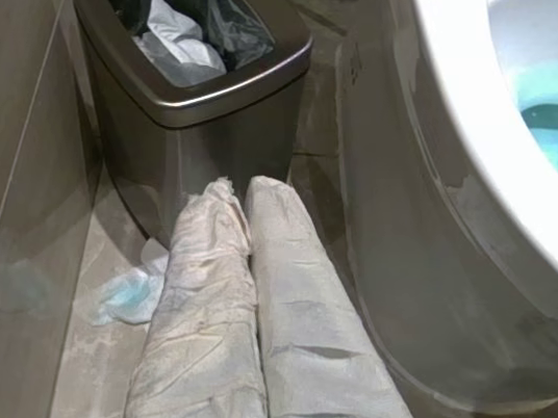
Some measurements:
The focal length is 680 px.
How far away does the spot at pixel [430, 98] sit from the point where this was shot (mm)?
474 mm

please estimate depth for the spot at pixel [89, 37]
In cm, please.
65.0 cm

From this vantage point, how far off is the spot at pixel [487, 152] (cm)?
43.7 cm

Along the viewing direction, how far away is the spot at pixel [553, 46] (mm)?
674 mm

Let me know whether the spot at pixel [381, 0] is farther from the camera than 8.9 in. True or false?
true

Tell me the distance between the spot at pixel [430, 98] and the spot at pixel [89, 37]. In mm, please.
347 mm

